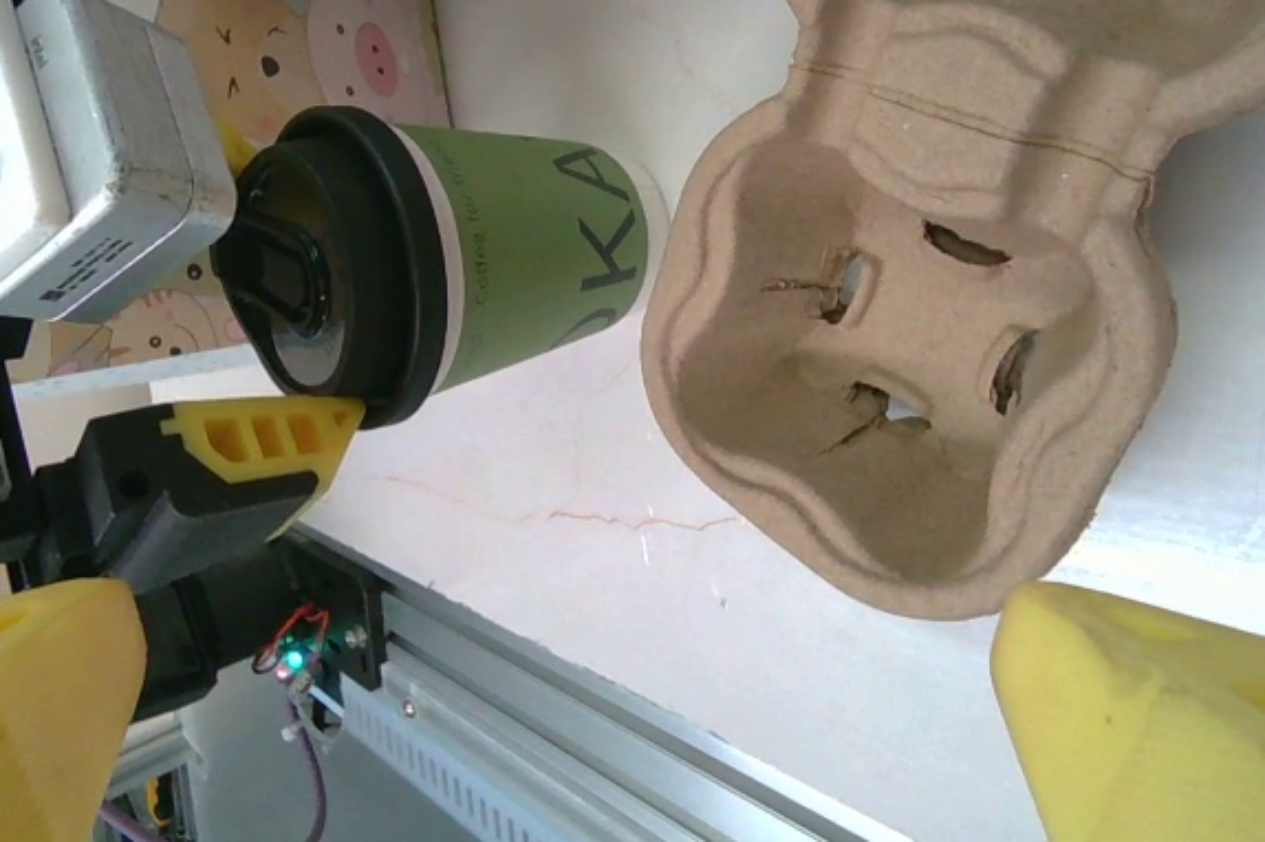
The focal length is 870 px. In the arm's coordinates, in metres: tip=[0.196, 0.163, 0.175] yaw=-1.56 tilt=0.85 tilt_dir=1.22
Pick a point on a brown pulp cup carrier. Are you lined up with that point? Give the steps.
Brown pulp cup carrier: pixel (909, 336)
Where the gripper would land, going straight down: (1008, 396)
Offset right in the image ≈ -0.034 m
Offset up in the image ≈ 0.003 m
Image right, in the arm's axes = (cos(yaw), sin(yaw)) = (cos(-1.56), sin(-1.56)) = (0.011, -1.000)
Image up, in the arm's axes = (-sin(yaw), cos(yaw)) = (1.000, 0.011)
Move = offset right · image right + offset up · image up = -0.034 · (0.011, -1.000) + 0.003 · (1.000, 0.011) = (0.003, 0.034) m
Goal = tip + move = (0.196, 0.163) + (0.003, 0.034) = (0.199, 0.197) m
Length of the move = √(0.003² + 0.034²) = 0.034 m
Lined up (within 0.02 m)? 0.034 ≥ 0.02, so no
